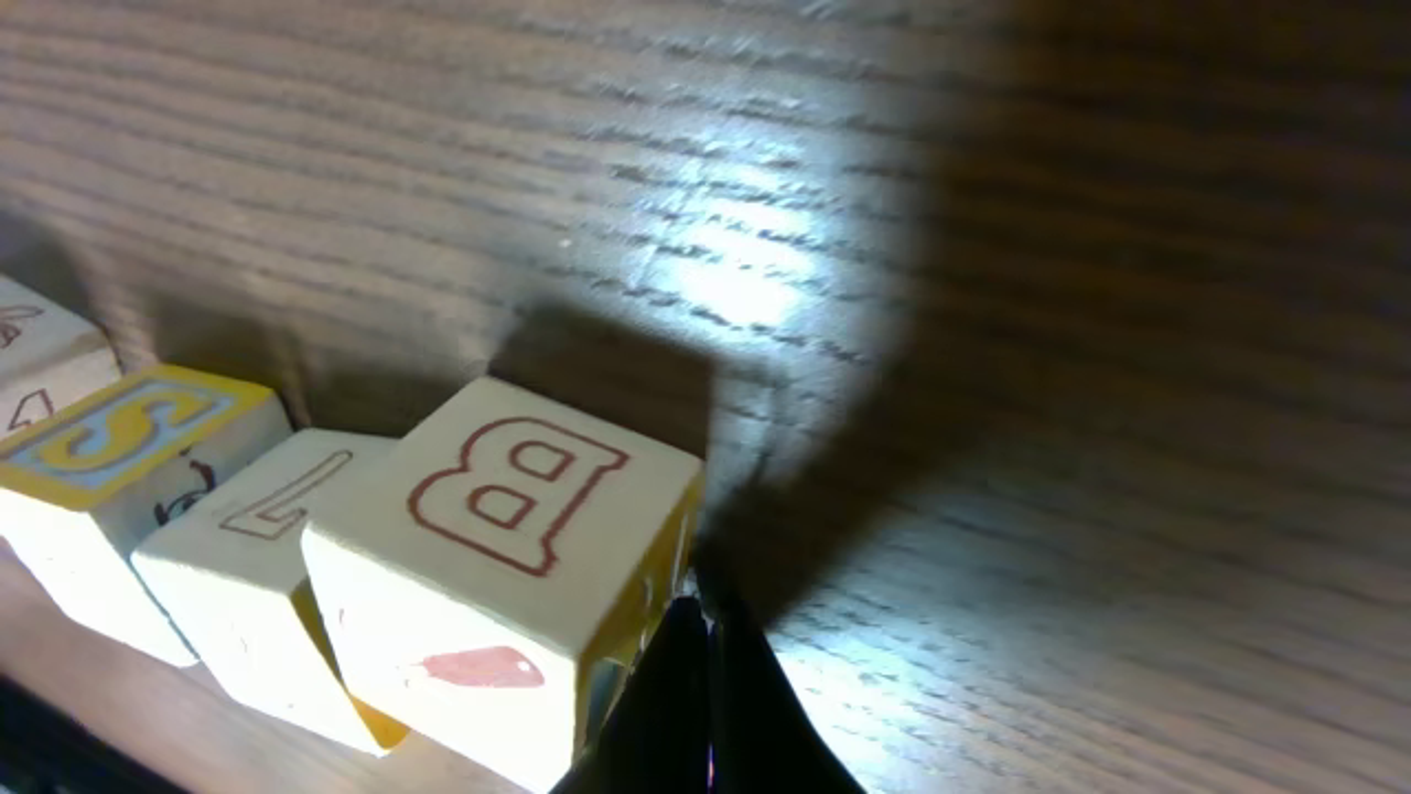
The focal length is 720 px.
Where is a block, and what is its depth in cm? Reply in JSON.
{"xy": [111, 470], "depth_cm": 9.5}
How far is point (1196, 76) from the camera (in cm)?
4.7
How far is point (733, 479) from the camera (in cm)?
8.2
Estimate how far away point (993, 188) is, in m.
0.055
